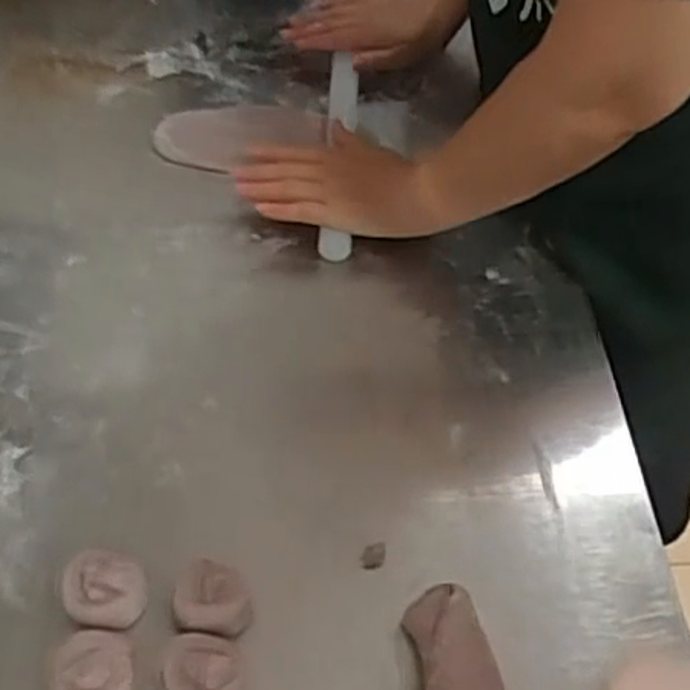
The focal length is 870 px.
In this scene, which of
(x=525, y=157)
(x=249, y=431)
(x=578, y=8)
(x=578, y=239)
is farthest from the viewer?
(x=578, y=239)

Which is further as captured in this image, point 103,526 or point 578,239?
point 578,239

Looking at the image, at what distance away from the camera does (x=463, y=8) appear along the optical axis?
80.6cm

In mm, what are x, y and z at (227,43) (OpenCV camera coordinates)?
(-118, -302, 853)

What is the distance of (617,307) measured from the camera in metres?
0.75

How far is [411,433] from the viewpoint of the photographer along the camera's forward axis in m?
0.65

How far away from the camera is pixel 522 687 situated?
0.54m

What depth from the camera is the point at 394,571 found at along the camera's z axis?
0.58 metres

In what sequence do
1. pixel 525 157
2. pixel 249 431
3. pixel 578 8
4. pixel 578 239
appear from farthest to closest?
pixel 578 239 → pixel 249 431 → pixel 525 157 → pixel 578 8

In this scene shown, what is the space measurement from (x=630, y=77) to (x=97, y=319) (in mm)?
418

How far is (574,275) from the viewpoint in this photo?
734mm

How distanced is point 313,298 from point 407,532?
20.5cm

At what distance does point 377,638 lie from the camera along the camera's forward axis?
570mm

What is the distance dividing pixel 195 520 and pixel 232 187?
0.30 m

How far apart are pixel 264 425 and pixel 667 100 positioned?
338 mm

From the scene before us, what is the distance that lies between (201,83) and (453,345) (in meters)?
0.37

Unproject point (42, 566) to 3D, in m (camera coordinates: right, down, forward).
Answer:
(-0.203, 0.148, 0.572)

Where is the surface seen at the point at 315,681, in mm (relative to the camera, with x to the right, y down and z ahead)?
(-20, 211, 553)

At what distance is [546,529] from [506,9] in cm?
36.1

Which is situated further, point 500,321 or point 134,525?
point 500,321

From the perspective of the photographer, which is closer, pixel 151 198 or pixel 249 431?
pixel 249 431

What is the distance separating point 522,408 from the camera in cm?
65.9

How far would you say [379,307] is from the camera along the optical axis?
0.70 metres
